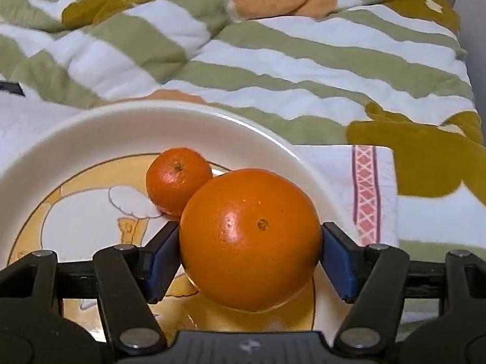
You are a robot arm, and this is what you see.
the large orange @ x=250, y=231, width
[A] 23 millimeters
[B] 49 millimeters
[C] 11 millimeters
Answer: B
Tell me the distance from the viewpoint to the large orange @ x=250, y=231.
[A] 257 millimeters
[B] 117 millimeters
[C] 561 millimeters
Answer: B
